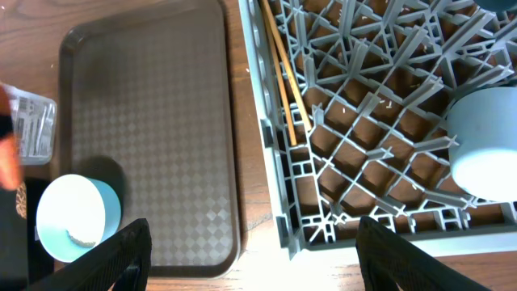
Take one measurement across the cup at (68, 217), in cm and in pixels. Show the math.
Physical size ≈ 12.3 cm
Edges: (39, 237), (111, 188)
Size in the image = √((111 - 39)² + (237 - 188)²) = 87 px
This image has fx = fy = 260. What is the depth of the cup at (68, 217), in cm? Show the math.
Depth = focal length · physical size / size in the image = 260 · 12.3 / 87 = 36.8 cm
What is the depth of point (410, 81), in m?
0.314
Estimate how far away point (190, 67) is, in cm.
39.7
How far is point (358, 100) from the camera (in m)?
0.329
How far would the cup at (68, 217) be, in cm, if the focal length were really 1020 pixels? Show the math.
Depth = focal length · physical size / size in the image = 1020 · 12.3 / 87 = 144.2 cm
